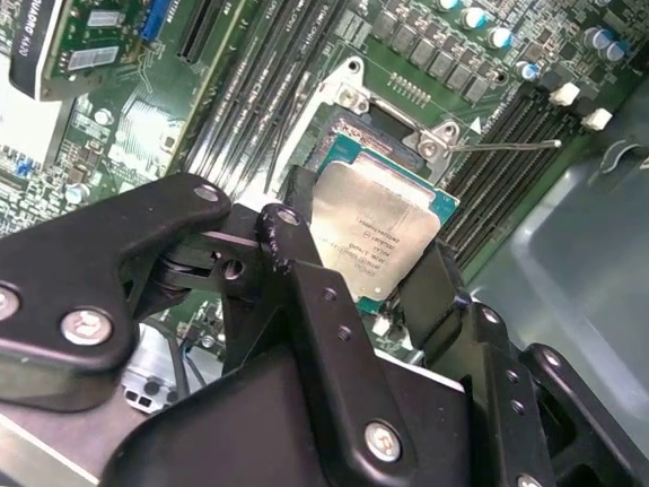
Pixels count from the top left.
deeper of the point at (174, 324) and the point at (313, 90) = the point at (174, 324)
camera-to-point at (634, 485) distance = 8 centimetres
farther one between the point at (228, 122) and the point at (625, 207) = the point at (228, 122)
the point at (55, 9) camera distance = 14 centimetres
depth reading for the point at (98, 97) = 22 centimetres
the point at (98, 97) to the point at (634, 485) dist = 25 centimetres
